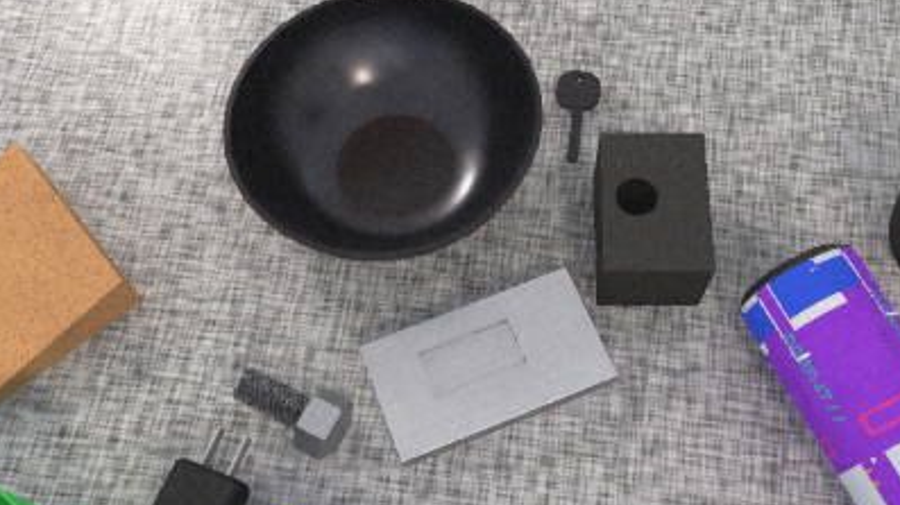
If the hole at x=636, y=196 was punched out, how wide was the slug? 0.019 metres
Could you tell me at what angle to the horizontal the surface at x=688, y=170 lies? 0°
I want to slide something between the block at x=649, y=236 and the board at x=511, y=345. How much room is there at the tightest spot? 0.007 metres
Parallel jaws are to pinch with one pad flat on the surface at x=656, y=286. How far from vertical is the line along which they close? 90°
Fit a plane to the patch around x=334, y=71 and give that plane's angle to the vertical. 40°
